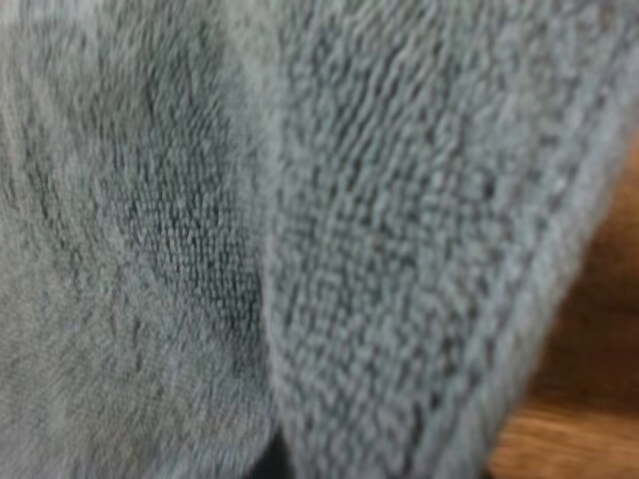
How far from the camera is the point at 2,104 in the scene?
0.162 m
